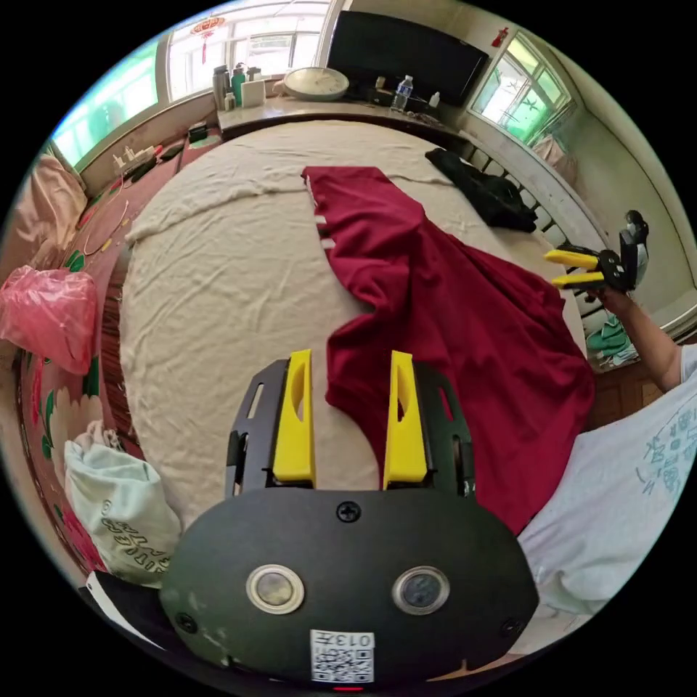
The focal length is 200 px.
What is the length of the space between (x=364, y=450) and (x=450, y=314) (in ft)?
0.703

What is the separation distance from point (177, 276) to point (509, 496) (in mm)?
604

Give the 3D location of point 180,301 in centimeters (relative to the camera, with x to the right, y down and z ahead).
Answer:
(-23.1, -7.1, 21.2)

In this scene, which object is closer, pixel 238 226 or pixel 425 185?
pixel 238 226

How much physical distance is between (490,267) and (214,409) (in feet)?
1.626

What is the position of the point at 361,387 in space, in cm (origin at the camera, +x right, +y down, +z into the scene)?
(1.1, 3.6, 21.8)

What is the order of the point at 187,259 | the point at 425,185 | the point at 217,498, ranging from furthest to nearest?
1. the point at 425,185
2. the point at 187,259
3. the point at 217,498

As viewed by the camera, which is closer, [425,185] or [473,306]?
[473,306]

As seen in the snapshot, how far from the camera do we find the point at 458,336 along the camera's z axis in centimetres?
26.6

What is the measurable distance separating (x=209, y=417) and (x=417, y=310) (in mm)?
288

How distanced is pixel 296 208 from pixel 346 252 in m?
0.141

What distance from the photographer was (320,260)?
0.264 m

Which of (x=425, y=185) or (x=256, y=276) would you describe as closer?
(x=256, y=276)

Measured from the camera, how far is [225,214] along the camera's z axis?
0.258m

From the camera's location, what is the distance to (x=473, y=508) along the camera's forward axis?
4.4 cm

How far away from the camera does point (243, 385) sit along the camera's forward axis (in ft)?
0.677

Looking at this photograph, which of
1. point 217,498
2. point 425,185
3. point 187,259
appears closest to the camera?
point 217,498

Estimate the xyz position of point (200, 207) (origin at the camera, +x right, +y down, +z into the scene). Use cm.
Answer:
(-27.8, -26.9, 25.2)

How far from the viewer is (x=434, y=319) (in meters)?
0.264

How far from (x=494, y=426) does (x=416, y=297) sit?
0.223m

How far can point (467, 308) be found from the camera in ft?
0.945

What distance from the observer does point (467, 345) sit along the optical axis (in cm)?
26.8

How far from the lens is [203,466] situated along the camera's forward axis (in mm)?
173
